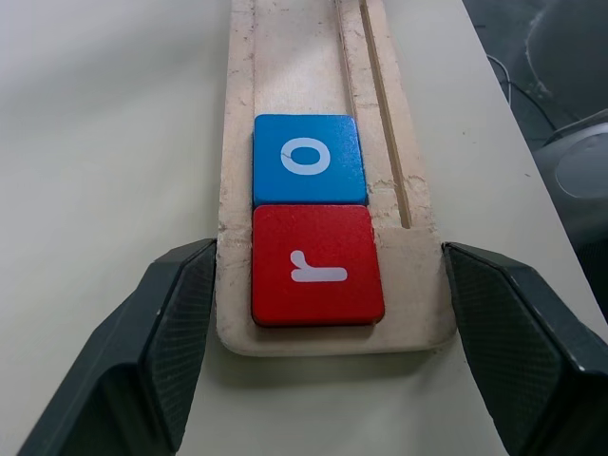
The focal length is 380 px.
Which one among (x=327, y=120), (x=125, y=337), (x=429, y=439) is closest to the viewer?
(x=125, y=337)

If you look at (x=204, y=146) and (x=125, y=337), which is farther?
(x=204, y=146)

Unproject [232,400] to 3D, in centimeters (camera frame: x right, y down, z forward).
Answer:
(-1.7, 4.0, 8.8)

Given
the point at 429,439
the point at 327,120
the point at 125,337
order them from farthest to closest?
1. the point at 327,120
2. the point at 429,439
3. the point at 125,337

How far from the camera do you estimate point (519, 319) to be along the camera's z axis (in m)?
0.067

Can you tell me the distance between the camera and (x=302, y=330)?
0.298ft

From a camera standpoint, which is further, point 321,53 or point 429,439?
point 321,53

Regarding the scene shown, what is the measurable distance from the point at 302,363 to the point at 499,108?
0.117m

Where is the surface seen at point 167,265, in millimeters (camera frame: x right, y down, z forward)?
(-28, 7, 76)

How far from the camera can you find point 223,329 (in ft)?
0.287

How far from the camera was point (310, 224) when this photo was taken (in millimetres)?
96

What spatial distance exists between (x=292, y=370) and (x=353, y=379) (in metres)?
0.015

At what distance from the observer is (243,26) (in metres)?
0.138

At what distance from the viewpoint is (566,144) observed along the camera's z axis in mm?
295

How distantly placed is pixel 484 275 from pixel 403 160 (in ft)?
0.153

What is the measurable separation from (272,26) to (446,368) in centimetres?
13.1

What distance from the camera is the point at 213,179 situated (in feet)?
0.371

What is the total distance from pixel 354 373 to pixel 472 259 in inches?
1.56

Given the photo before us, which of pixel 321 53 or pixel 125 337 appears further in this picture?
pixel 321 53

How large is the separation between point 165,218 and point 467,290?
0.082m

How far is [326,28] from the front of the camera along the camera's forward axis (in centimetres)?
14.1

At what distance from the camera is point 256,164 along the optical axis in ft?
0.342

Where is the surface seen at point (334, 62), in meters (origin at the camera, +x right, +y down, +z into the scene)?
(0.011, -0.061, 0.134)
